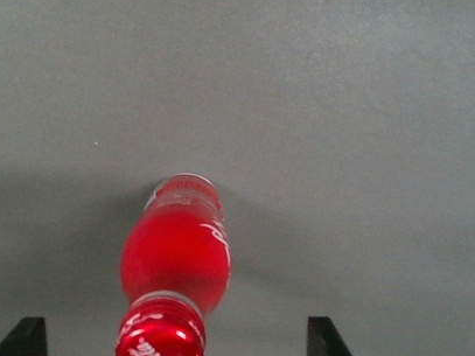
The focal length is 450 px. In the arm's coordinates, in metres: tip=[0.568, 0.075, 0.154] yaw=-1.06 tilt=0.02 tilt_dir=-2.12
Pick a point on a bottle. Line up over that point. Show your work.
Bottle: pixel (175, 263)
Going straight down, the gripper lands at: (172, 325)
Error right in the image ≈ 0.000 m
Error up in the image ≈ 0.015 m
Image right, in the arm's axes = (cos(yaw), sin(yaw)) = (cos(-1.06), sin(-1.06)) = (0.489, -0.872)
Image up, in the arm's axes = (-sin(yaw), cos(yaw)) = (0.872, 0.489)
Move = error right · image right + error up · image up = 0.000 · (0.489, -0.872) + 0.015 · (0.872, 0.489) = (0.013, 0.007) m
New position = tip + move = (0.568, 0.075) + (0.013, 0.007) = (0.581, 0.082) m
Distance to move = √(0.013² + 0.007²) = 0.015 m
Lined up before the move (within 0.02 m)? 0.015 < 0.02, so yes
